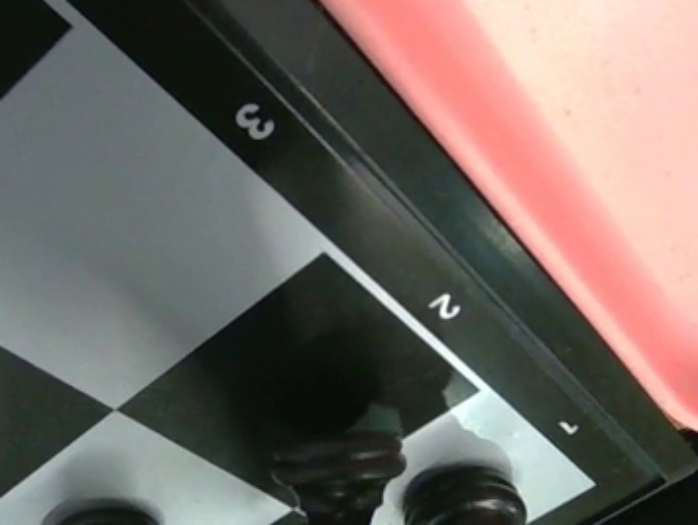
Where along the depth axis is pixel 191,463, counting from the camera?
96 mm
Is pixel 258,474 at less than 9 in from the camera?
yes
